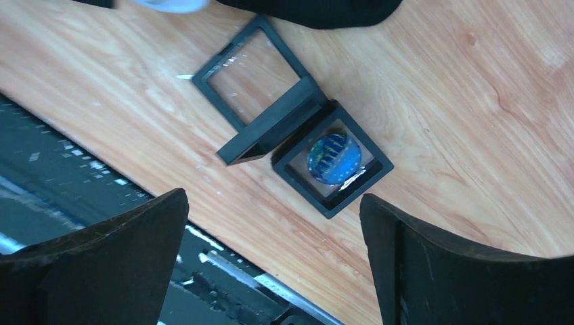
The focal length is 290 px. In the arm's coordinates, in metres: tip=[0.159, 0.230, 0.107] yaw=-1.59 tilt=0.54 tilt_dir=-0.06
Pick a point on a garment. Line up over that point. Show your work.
Garment: pixel (317, 13)
Going straight down, the gripper lands at: (274, 151)
Gap right in the picture ≈ 0.028 m
Gap up in the picture ≈ 0.093 m
Picture right, in the arm's axes = (cos(yaw), sin(yaw)) = (cos(-1.59), sin(-1.59)) = (-0.019, -1.000)
Picture up, in the arm's axes = (-sin(yaw), cos(yaw)) = (1.000, -0.019)
Move = gap right × picture right + gap up × picture up = 0.028 × (-0.019, -1.000) + 0.093 × (1.000, -0.019) = (0.092, -0.030) m
Goal = tip + move = (0.159, 0.230) + (0.092, -0.030) = (0.251, 0.200) m
Distance to move = √(0.092² + (-0.030)²) = 0.097 m
Lined up to begin with (within 0.02 m)? 0.097 ≥ 0.02, so no
